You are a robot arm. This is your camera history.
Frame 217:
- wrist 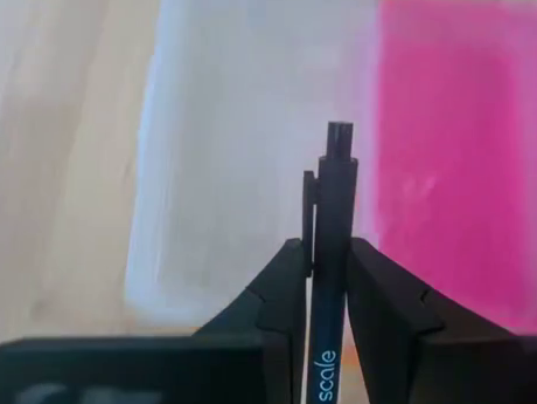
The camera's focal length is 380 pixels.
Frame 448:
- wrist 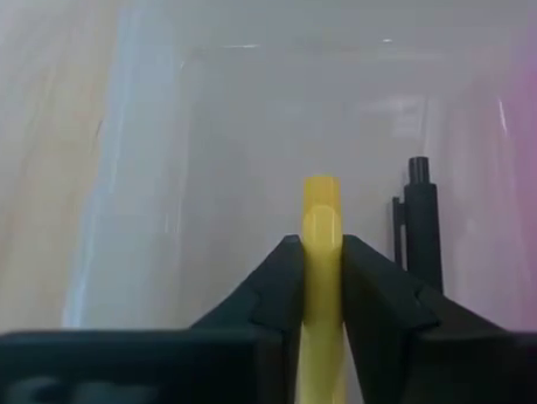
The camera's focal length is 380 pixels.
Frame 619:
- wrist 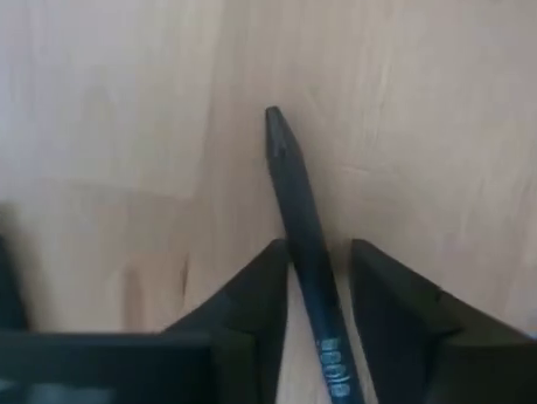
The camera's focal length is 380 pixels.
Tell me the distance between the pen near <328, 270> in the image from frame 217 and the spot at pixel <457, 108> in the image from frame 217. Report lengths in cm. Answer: 23.2 cm or so.
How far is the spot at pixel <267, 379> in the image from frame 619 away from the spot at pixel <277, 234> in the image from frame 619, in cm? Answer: 4.3 cm
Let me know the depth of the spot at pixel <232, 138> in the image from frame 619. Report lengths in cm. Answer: The depth is 10.2 cm.
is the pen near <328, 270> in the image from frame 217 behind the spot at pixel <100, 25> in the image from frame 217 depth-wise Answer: no
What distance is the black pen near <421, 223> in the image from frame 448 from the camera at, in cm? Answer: Looks like 12.3 cm.
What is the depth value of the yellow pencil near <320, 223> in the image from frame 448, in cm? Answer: Depth: 9.9 cm.
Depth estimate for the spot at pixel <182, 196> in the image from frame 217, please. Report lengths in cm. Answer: It's about 24.5 cm away.
